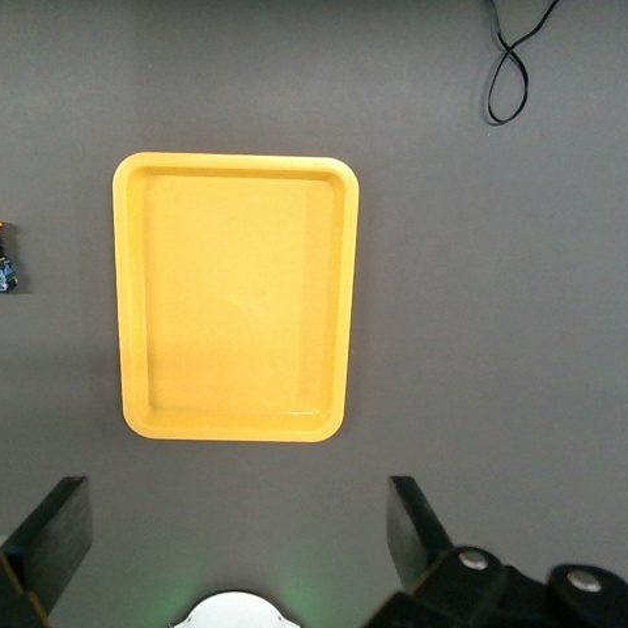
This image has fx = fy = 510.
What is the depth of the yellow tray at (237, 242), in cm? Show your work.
True span ≈ 33.5 cm
Edges: (230, 438), (236, 156)
Span in the image = √((236 − 230)² + (438 − 156)²) = 282 px
Depth = focal length × true span ÷ span in the image = 510 × 33.5 ÷ 282 = 60.6 cm
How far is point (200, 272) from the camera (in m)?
0.60
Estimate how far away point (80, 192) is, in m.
0.58
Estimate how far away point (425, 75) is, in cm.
54.7
